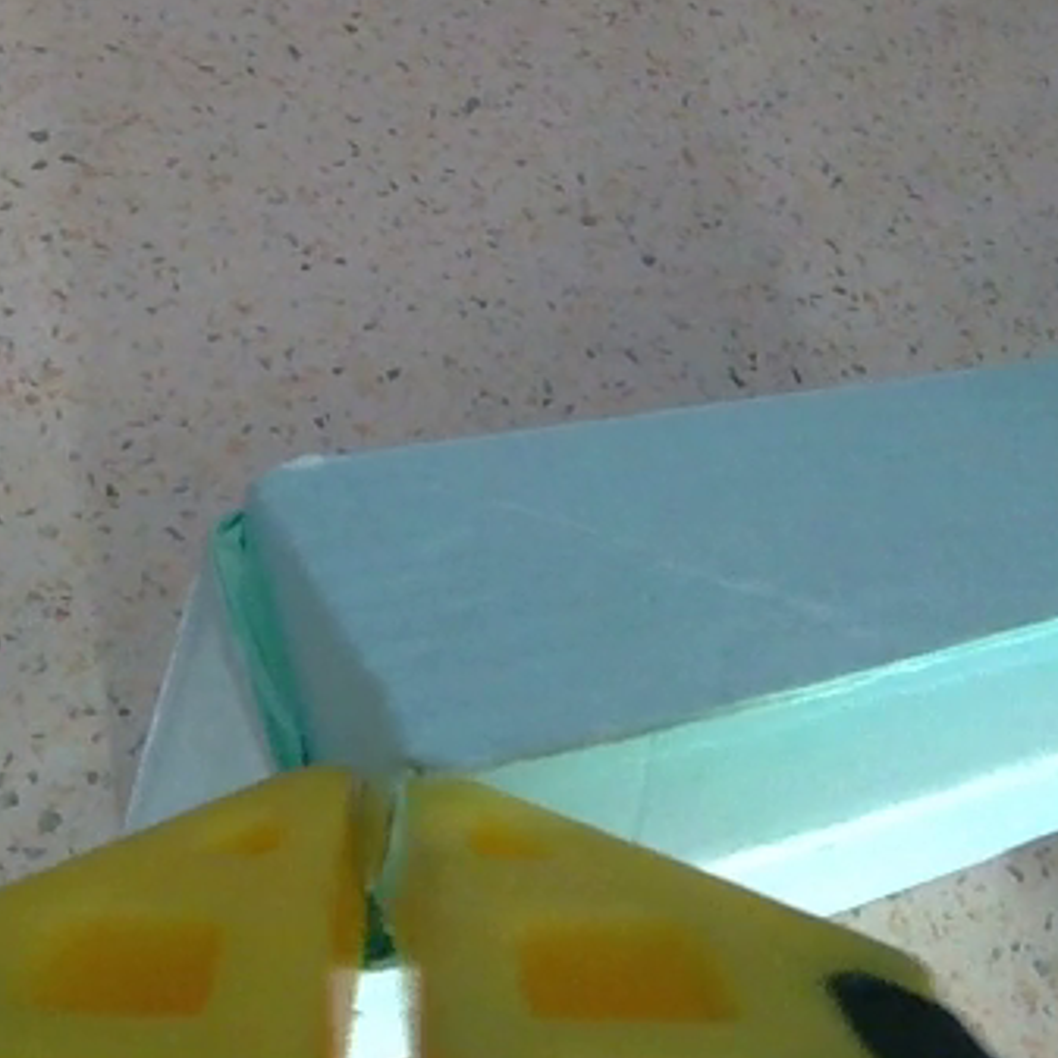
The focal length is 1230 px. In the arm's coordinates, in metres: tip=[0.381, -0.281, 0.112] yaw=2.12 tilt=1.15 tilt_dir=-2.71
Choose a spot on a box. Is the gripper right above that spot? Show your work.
Box: pixel (798, 554)
Where the gripper would land: (374, 842)
Gap right in the image ≈ 0.037 m
Gap up in the image ≈ 0.026 m
Image right, in the arm's axes = (cos(yaw), sin(yaw)) = (cos(2.12), sin(2.12)) = (-0.522, 0.853)
Image up, in the arm's axes = (-sin(yaw), cos(yaw)) = (-0.853, -0.522)
Move = gap right * image right + gap up * image up = 0.037 * (-0.522, 0.853) + 0.026 * (-0.853, -0.522) = (-0.041, 0.018) m
Goal = tip + move = (0.381, -0.281) + (-0.041, 0.018) = (0.340, -0.263) m
Length of the move = sqrt((-0.041)^2 + 0.018^2) = 0.045 m
Lined up (within 0.02 m)? 0.045 >= 0.02, so no
